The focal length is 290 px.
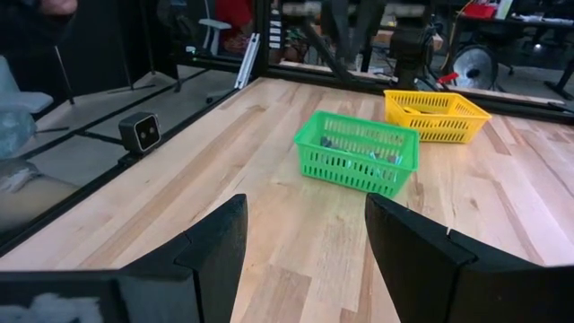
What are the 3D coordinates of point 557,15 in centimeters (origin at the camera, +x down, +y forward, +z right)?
(-147.9, 293.2, 274.9)

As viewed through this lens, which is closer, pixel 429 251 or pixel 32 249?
pixel 429 251

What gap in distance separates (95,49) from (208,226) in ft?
10.481

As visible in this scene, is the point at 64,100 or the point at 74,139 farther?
the point at 64,100

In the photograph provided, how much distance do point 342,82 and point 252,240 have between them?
1.755 ft

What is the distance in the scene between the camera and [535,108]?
647 millimetres

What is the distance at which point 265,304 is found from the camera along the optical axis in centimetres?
24.2

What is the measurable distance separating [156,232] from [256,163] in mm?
167

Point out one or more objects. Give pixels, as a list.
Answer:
- green basket [359, 152]

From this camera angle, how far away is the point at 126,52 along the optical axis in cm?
288.0

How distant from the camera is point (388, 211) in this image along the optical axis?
0.288 ft

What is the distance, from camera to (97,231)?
295mm

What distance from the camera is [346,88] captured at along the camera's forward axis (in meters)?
0.719

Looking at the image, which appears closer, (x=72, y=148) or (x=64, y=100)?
(x=72, y=148)

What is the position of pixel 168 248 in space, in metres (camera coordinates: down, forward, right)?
(0.020, 0.065, -0.027)

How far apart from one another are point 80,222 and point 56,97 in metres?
2.807

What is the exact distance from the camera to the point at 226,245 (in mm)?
76

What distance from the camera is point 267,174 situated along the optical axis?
1.305 feet
